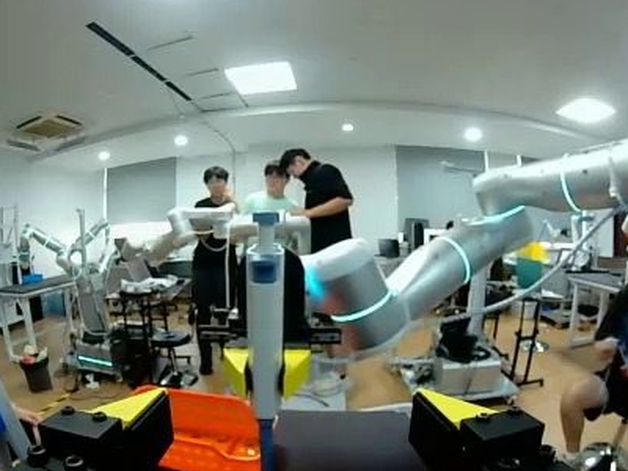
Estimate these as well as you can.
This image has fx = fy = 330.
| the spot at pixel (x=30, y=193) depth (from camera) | 3744 millimeters. |
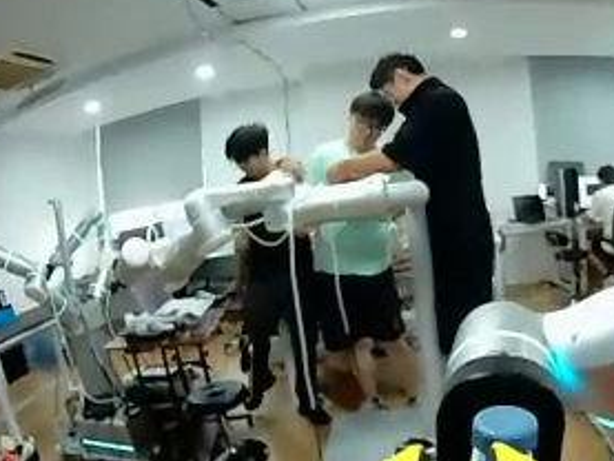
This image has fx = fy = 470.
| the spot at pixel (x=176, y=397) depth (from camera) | 2199 millimeters. |
